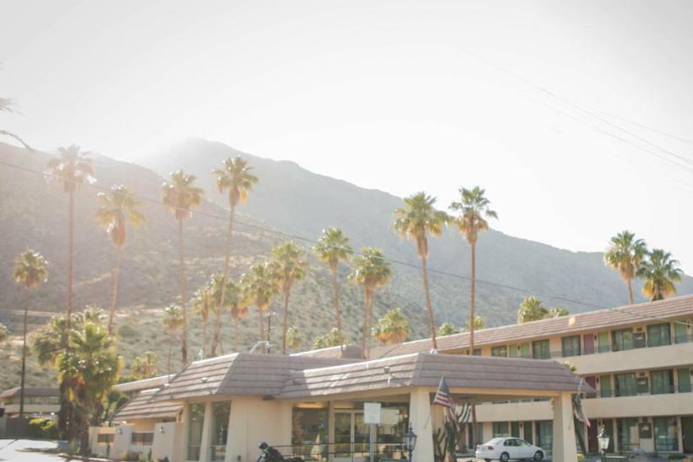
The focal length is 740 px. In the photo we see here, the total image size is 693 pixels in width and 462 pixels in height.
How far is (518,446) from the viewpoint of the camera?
44.6m

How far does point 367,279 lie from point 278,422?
25.9 metres

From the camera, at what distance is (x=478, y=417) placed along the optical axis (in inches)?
2295

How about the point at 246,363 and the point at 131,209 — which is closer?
the point at 246,363

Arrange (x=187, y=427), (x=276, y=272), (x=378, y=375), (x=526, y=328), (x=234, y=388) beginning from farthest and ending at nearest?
1. (x=276, y=272)
2. (x=526, y=328)
3. (x=187, y=427)
4. (x=234, y=388)
5. (x=378, y=375)

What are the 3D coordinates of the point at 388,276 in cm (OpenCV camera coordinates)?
(328, 355, 5764)

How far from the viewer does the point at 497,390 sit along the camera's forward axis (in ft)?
81.5

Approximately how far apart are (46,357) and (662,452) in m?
46.0

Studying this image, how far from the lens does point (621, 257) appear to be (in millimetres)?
57159

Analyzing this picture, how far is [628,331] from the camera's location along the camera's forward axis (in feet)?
159

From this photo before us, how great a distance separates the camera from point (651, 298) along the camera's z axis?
184 ft

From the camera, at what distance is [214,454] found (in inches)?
1261

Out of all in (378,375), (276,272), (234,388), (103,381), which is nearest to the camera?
(378,375)

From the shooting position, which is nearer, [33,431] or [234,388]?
[234,388]

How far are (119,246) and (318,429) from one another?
33.8 metres

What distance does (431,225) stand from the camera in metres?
50.0

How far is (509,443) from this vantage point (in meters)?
44.5

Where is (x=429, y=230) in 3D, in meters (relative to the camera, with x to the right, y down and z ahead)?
(5.68, -0.04, 50.42)

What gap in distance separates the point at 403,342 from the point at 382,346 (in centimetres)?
203

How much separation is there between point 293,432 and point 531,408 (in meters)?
26.3

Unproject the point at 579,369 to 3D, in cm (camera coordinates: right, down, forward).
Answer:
(1612, 961, 5006)

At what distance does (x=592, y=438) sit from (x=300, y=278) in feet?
88.8

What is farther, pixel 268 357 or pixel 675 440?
pixel 675 440
